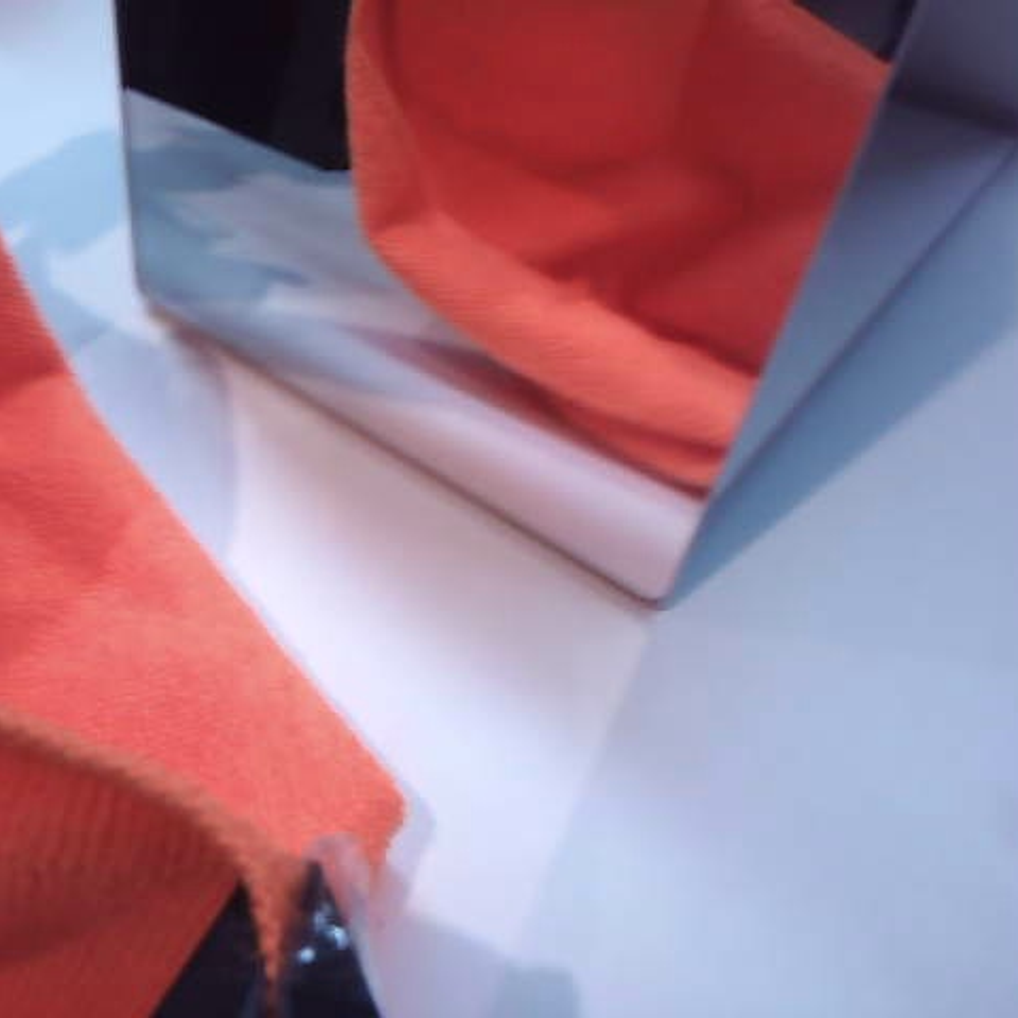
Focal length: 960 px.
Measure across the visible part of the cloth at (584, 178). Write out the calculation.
True size ≈ 10.0 cm
Edges: (349, 78), (801, 271)
Size in pixels = √((801 - 349)² + (271 - 78)²) = 491 px
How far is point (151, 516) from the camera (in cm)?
22.3
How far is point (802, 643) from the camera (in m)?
0.227
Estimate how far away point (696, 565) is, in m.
0.242
